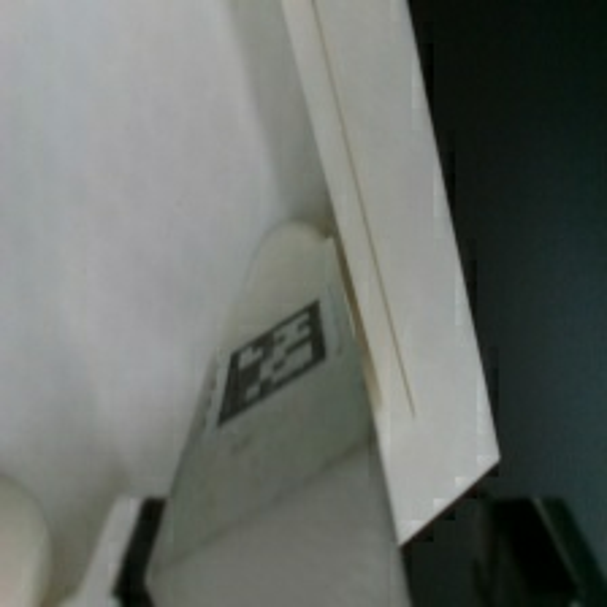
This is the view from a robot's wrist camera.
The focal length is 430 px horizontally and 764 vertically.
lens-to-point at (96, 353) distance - 14.2 cm
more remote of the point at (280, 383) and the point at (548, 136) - The point at (548, 136)
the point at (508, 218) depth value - 14.5 cm
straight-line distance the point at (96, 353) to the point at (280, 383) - 9.3 cm
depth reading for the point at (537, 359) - 15.4 cm
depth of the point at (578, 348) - 15.5 cm
